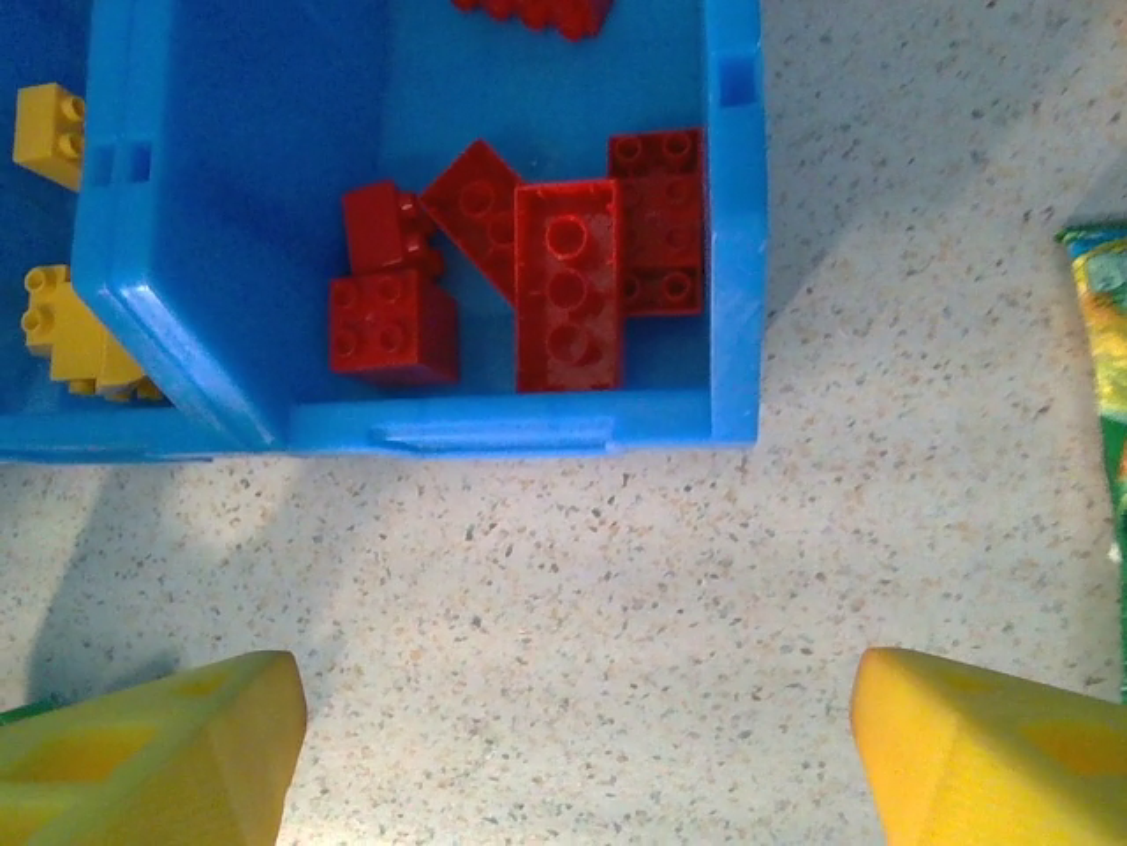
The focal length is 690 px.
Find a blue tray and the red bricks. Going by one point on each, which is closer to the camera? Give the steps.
Blue tray: at (527, 427), depth ≈ 20.0 cm
Red bricks: at (564, 282), depth ≈ 22.0 cm
Depths: 20.0 < 22.0
Closer: blue tray
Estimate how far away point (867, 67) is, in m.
0.242
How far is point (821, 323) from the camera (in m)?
0.235
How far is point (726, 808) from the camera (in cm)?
22.4
